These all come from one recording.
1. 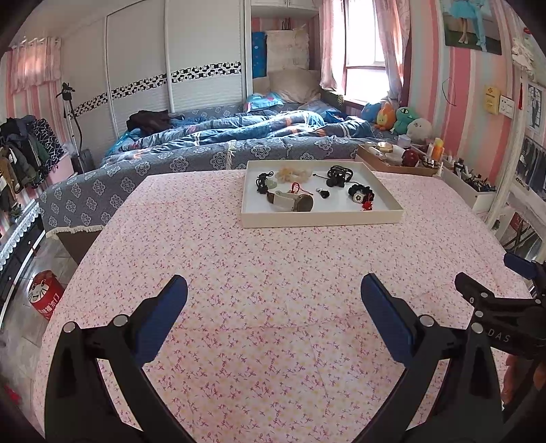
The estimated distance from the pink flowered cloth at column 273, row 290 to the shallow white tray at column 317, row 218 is 0.5ft.
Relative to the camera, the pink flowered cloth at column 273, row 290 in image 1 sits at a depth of 0.9ft.
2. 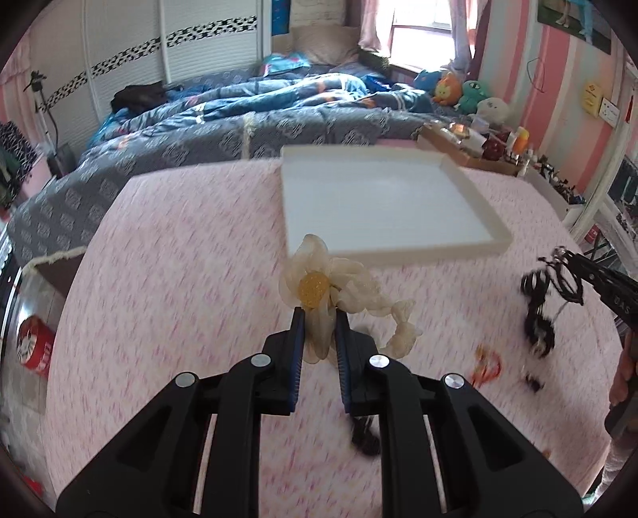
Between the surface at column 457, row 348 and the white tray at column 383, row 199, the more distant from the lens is the white tray at column 383, row 199.
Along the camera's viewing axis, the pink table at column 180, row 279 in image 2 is 0.8ft out.
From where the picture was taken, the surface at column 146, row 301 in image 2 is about 0.7ft away.
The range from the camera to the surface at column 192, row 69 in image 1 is 6.5ft.
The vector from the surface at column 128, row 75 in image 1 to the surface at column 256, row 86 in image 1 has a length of 5.9ft.
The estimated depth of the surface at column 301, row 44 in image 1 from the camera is 6.6ft.
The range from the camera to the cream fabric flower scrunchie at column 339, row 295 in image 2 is 0.4ft.
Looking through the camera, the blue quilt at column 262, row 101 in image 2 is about 3.4ft away.
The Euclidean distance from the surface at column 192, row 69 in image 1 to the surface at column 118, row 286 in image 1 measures 9.0ft.
